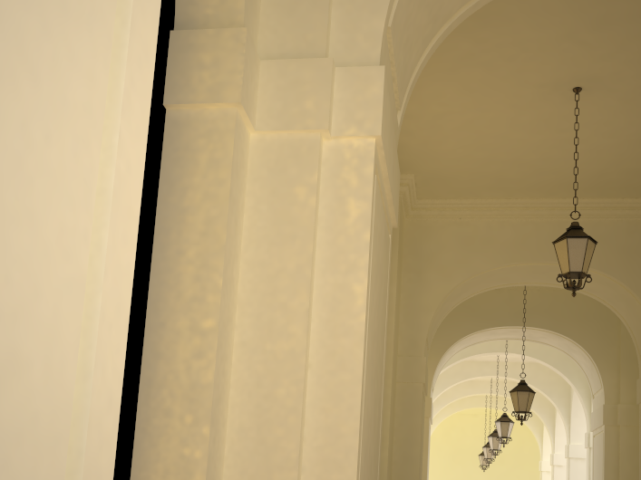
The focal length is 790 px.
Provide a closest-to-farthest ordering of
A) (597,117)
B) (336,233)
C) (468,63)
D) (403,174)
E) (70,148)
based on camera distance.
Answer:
(70,148) → (336,233) → (468,63) → (597,117) → (403,174)

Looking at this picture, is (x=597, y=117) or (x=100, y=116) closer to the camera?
(x=100, y=116)

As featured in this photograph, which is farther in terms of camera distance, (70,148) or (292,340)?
(292,340)

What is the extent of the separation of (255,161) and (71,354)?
367 cm

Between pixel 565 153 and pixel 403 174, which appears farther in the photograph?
pixel 403 174

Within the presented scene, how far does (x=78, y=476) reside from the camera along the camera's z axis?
1.03 m

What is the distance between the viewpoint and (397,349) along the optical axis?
12712 mm

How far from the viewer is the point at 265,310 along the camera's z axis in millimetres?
4332

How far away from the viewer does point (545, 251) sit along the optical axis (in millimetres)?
12990

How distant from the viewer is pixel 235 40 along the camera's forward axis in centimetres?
450

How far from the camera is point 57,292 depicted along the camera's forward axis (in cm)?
98

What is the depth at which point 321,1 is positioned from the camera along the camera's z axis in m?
4.90

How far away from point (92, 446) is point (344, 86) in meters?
3.91

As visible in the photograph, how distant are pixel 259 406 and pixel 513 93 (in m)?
7.05

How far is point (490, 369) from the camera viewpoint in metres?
25.8

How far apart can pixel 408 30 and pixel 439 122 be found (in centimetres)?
540

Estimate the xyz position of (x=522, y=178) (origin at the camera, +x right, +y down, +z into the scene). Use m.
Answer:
(3.05, -0.89, 12.41)

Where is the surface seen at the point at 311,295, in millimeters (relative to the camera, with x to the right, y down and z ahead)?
(-50, 305, 4376)

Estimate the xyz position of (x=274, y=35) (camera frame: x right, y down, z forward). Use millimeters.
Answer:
(-269, -1156, 4881)

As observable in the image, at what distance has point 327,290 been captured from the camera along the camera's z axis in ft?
14.5

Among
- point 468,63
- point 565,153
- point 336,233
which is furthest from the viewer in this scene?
point 565,153

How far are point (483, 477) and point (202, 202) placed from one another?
117 feet

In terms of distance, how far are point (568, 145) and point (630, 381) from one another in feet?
23.5
